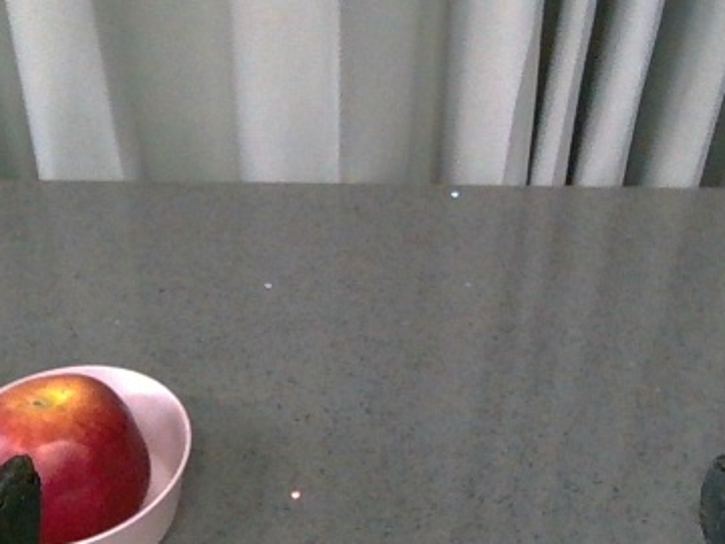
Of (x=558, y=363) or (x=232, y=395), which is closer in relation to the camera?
(x=232, y=395)

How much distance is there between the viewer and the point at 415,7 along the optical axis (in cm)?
66.1

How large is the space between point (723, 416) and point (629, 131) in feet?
0.99

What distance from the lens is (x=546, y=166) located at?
720 millimetres

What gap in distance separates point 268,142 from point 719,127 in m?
0.39

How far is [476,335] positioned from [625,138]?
27.3 centimetres

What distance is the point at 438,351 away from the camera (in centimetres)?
51.6

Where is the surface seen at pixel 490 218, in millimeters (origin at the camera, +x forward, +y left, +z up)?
(686, -106, 44)

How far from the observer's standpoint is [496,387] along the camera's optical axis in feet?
1.60

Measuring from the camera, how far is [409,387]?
48.4 cm

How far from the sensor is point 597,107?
2.263 ft

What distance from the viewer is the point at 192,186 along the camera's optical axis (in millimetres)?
726

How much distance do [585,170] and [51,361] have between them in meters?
0.48

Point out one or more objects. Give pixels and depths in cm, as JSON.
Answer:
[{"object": "apple", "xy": [67, 452], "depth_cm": 33.4}]

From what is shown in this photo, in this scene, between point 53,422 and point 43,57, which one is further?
point 43,57

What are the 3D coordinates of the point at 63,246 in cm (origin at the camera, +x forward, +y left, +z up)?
(61.7, 23.5, 2.0)

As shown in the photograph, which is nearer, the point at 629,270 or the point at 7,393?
the point at 7,393

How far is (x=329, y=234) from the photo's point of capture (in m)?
0.65
